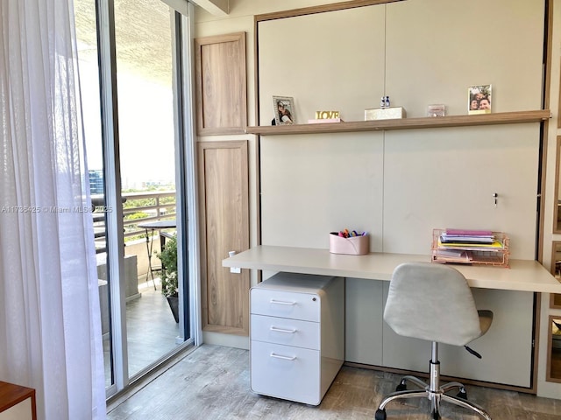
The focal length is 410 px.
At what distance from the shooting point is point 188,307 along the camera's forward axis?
3.19m

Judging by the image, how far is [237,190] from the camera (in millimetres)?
3102

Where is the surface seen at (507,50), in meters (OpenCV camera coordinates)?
(1.33, -0.94, 2.40)

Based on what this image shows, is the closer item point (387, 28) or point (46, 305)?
point (46, 305)

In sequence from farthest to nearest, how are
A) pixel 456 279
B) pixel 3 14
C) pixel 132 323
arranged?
pixel 132 323
pixel 456 279
pixel 3 14

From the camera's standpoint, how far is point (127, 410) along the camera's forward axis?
2.32 meters

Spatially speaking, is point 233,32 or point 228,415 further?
point 233,32

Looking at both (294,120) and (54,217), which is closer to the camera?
(54,217)

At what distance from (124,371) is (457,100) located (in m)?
2.61

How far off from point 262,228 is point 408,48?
1.56 metres

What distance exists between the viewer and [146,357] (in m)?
2.81

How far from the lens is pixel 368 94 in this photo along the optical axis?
2689mm

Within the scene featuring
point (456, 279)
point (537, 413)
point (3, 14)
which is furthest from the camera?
point (537, 413)

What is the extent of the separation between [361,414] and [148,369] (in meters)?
1.41

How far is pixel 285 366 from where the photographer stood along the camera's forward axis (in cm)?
240

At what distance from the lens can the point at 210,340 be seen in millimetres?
3250

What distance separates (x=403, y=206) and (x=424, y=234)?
23cm

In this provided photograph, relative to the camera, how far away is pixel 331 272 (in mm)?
2266

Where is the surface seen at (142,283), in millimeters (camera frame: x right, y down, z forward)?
(-953, 505, 2828)

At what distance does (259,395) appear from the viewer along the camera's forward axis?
250 centimetres

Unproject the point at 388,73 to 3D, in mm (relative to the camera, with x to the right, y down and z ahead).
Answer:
(696, -876, 2633)

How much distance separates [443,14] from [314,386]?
235 centimetres

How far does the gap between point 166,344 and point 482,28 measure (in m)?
2.96
